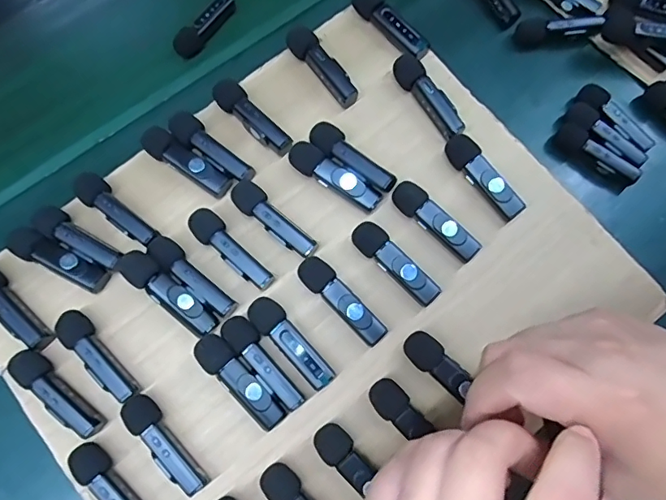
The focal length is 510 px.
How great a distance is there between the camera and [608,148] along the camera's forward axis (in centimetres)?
37.0

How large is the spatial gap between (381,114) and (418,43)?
54 millimetres

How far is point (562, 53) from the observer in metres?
0.403

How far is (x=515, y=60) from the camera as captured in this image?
0.404 m

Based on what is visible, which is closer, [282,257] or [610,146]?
[282,257]

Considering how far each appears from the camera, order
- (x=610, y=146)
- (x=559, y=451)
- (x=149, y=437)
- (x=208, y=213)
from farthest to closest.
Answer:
(x=610, y=146) > (x=208, y=213) > (x=149, y=437) > (x=559, y=451)

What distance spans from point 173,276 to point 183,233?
0.108 ft

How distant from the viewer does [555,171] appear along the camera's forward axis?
0.387 m

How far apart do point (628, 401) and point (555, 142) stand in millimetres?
241

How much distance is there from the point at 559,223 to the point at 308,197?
165 millimetres

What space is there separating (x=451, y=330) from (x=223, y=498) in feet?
0.542

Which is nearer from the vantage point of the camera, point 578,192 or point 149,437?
point 149,437

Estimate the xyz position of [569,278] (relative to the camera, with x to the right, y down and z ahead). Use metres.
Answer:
(0.151, 0.018, 0.322)

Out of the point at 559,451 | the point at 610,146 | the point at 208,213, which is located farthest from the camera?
the point at 610,146

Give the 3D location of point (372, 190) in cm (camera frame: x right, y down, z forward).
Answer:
(2.5, -3.8, 32.3)

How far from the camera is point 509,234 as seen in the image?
0.328m

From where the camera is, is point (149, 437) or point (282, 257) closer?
point (149, 437)

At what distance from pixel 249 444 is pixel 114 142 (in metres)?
0.264

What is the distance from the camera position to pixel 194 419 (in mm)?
305

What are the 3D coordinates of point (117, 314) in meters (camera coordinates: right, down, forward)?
(-0.136, 0.041, 0.319)

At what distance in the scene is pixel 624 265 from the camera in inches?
12.68

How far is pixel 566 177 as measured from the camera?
1.254 feet

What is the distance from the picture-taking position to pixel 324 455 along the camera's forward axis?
0.287m
